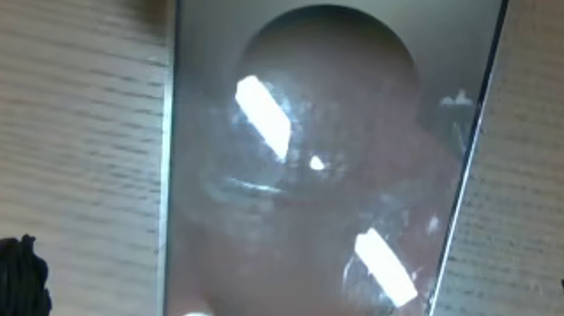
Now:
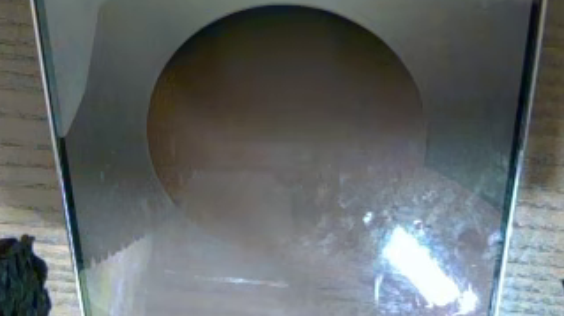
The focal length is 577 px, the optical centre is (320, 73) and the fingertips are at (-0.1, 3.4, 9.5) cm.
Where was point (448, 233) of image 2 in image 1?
[425, 174]
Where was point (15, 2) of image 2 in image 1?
out of view
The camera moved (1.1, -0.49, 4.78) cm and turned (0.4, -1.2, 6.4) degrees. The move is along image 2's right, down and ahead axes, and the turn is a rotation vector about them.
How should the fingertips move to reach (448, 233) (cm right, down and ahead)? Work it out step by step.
In image 1: (425, 174)
Lens distortion: small
Corrected for the turn = (425, 174) rotated by (-0.4, 1.2, -6.4) degrees = (449, 166)
Disparity in y = 166 − 233 = -67 px
Pixels from centre = 166 − 73 = 93 px
Depth = (focal length × move down − pixels from centre × move ahead) ÷ disparity = (577 × (-0.49) − 93 × 4.78) ÷ (-67) = (-282.73 − 444.54) ÷ (-67) = -727.27 ÷ (-67) = 10.9 cm
Right of the camera = (x − centre x) × depth ÷ focal length = (448 − 320) × 10.9 ÷ 577 = 2.4 cm
Down from the camera = (y − centre y) × depth ÷ focal length = (233 − 73) × 10.9 ÷ 577 = 3.0 cm
Offset = (right, down, depth) − fingertips = (2.4, 3.0, 10.9) − (-0.1, 3.4, 9.5) = (2.5, -0.4, 1.4) cm
Between the fingers? maybe
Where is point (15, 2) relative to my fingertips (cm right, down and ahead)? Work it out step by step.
In image 1: out of view, so can't triangulate
Estimated depth ≈ 9.4 cm
Right of the camera = (x − centre x) × depth ÷ focal length = (15 − 320) × 9.4 ÷ 577 = -5.0 cm
Down from the camera = (y − centre y) × depth ÷ focal length = (2 − 73) × 9.4 ÷ 577 = -1.2 cm
Offset = (right, down, depth) − fingertips = (-5.0, -1.2, 9.4) − (-0.1, 3.4, 9.5) = (-4.9, -4.6, -0.1) cm
Between the fingers? no
